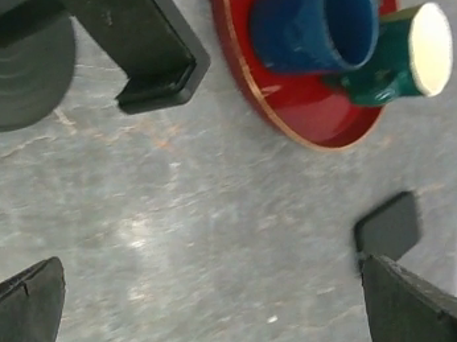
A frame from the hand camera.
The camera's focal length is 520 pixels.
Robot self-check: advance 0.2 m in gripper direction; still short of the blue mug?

Yes

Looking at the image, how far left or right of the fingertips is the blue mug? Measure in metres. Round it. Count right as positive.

+0.08

